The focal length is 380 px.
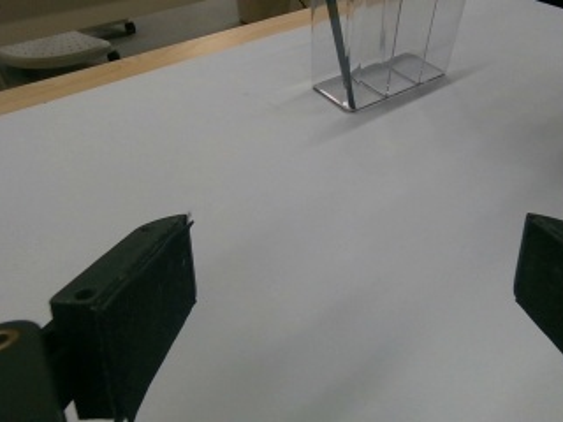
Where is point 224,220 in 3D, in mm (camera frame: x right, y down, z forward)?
(-36, 6, 246)

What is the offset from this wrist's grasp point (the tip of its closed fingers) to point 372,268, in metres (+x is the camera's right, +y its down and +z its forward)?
(0.031, 0.026, 0.101)

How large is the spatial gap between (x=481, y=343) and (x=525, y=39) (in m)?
0.399

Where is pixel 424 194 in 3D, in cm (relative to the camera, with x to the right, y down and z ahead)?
(9.7, -1.1, 25.0)

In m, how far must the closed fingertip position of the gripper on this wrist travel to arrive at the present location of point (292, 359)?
0.095

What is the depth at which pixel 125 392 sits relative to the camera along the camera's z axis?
7.0 cm

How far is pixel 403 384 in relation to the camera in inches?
6.60

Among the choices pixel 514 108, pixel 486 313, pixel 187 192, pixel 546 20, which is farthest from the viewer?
pixel 546 20

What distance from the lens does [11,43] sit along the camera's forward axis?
117.7 cm

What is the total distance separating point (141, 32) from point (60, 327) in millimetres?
2104

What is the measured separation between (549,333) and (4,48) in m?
2.004

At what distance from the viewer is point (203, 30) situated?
186.2 cm

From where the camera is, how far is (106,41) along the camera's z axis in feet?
5.405

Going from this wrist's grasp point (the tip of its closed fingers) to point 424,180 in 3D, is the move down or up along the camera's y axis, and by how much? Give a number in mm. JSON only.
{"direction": "up", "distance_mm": 28}

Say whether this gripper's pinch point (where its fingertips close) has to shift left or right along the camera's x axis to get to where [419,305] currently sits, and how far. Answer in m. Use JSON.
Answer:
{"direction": "right", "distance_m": 0.052}

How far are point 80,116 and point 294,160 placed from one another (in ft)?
0.635

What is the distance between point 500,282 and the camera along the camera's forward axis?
20.0 cm

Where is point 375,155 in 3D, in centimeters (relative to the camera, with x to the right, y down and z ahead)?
(7.1, -4.2, 28.2)

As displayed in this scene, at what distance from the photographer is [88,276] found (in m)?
0.071

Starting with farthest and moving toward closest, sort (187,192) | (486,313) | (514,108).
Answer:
(514,108), (187,192), (486,313)

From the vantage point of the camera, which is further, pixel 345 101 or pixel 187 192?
pixel 345 101

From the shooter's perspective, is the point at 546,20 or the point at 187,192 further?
the point at 546,20

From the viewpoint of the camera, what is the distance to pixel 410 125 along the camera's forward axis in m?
0.306

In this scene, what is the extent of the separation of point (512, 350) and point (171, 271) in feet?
0.557

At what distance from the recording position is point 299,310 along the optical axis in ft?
0.649

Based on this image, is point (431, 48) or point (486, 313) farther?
point (431, 48)

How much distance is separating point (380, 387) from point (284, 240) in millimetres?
98
